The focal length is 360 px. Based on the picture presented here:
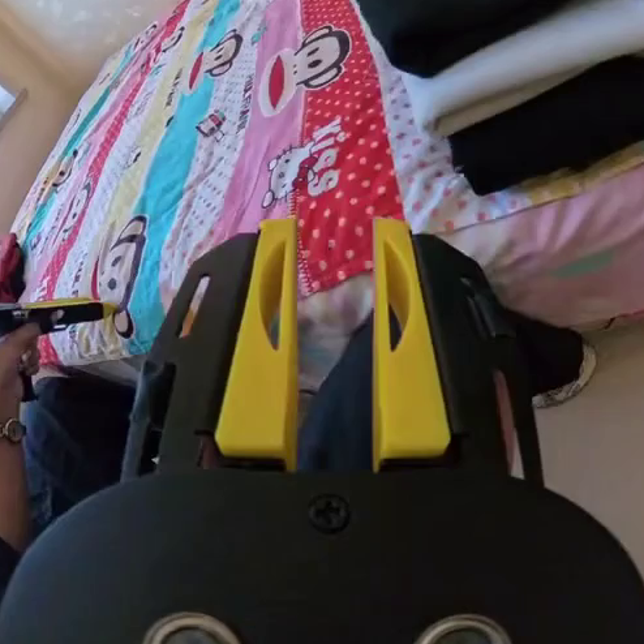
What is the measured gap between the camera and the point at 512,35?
16.0 centimetres

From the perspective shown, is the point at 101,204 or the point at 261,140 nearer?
the point at 261,140

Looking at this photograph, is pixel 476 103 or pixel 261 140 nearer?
pixel 476 103

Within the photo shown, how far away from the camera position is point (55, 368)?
0.612 meters

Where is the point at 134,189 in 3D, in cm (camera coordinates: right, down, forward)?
(-34.7, -22.6, 58.5)

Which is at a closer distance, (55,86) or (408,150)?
(408,150)

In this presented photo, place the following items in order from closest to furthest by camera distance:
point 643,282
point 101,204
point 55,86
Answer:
point 643,282, point 101,204, point 55,86

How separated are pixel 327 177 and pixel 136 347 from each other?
1.074 feet

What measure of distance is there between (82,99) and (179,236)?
155.9 cm

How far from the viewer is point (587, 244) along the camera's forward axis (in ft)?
0.799

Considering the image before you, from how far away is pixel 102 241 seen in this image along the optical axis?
0.566 meters

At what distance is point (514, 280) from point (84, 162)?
1.102m

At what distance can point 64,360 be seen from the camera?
569 mm

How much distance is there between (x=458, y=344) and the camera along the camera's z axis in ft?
0.254

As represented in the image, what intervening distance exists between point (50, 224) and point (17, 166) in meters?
1.093

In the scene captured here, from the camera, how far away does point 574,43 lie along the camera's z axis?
13.9 centimetres

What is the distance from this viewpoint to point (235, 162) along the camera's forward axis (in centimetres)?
45.5

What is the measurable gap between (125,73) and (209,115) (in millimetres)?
929

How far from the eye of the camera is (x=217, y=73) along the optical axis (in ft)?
2.074

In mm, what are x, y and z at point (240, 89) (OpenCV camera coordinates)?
(-152, -409, 552)

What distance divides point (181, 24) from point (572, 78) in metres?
1.426

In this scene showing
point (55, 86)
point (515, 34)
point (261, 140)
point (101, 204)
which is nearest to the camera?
point (515, 34)

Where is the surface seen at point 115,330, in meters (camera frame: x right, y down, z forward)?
(-0.282, 0.024, 0.461)
